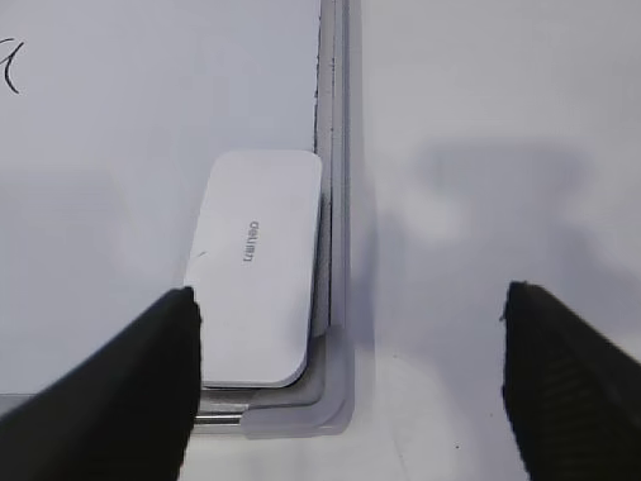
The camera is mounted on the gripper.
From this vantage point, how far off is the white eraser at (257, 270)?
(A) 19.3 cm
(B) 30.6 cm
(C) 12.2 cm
B

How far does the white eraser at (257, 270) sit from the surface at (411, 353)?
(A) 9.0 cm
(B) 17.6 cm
A

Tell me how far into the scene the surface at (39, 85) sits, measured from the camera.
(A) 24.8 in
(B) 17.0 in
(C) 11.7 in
B

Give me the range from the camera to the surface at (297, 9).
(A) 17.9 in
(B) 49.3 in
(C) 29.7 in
A

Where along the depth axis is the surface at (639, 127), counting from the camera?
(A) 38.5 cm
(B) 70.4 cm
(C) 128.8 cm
A

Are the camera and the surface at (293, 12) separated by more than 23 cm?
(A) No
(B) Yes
B

